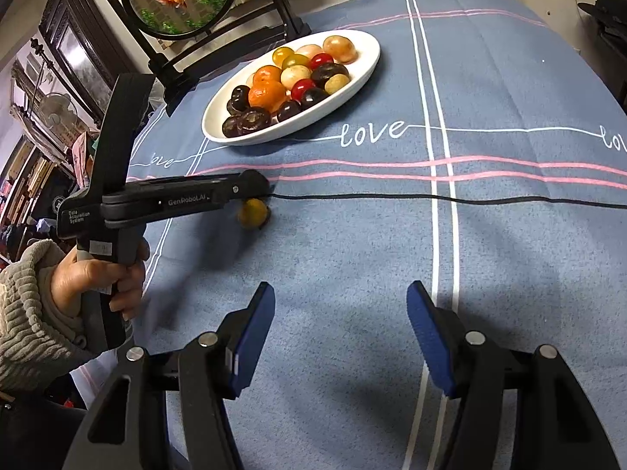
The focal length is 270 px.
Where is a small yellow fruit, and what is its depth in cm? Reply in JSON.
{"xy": [252, 213], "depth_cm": 21.5}
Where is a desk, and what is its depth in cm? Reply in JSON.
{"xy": [518, 261], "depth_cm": 13.5}
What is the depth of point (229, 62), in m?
0.467
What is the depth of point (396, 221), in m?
0.182
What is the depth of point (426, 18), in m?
0.314
